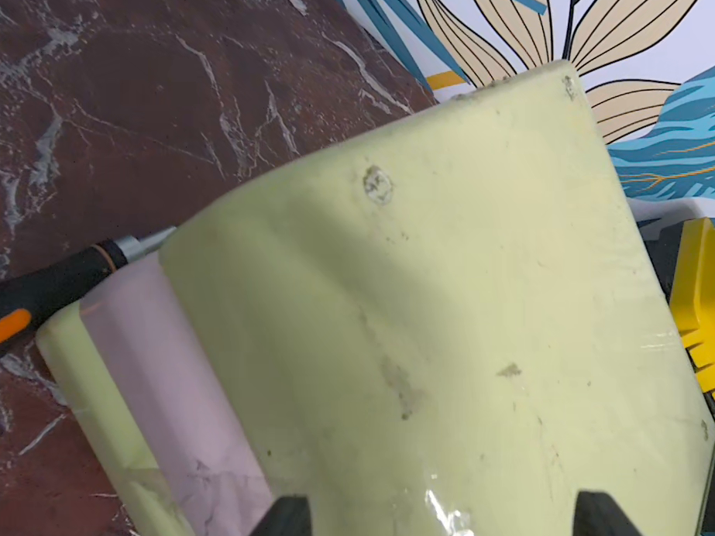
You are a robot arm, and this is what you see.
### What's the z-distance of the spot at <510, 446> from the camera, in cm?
14.5 centimeters

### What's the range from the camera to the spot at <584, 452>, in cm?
16.6 centimeters

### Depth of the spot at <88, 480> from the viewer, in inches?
11.6 inches

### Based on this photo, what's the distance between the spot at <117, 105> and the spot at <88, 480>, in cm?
19.8 centimeters

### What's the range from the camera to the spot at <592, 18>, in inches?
16.8 inches

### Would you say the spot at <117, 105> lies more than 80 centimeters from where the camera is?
no

